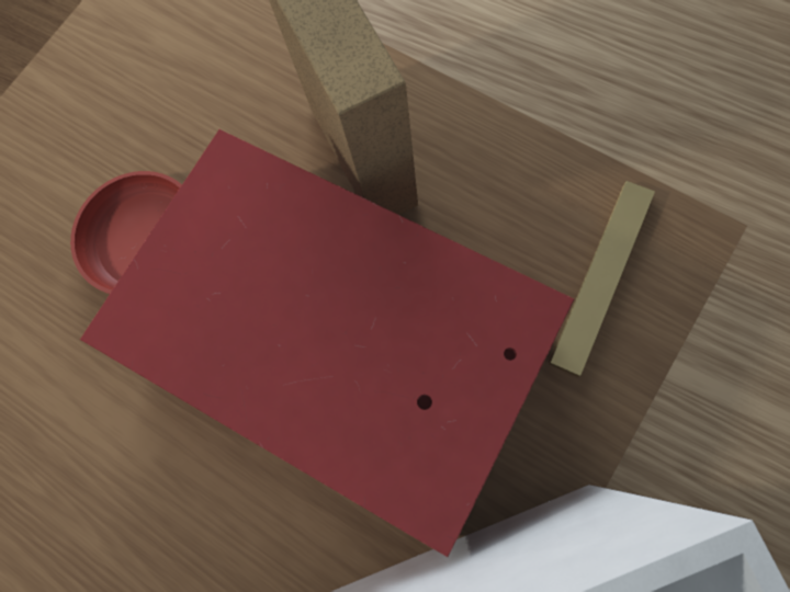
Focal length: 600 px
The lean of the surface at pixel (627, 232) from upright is 90°.
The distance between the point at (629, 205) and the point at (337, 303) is 192 millimeters.
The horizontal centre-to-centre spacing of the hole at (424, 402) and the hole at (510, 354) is 45 millimeters.
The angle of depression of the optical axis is 75°.
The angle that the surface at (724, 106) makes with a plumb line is 90°.
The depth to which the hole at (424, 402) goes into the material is 7 millimeters.
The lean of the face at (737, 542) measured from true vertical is 90°.
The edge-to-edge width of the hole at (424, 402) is 7 millimeters.
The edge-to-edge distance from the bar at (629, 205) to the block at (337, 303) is 8 millimeters.
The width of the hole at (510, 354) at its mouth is 6 millimeters.
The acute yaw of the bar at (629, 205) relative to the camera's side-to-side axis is 65°.
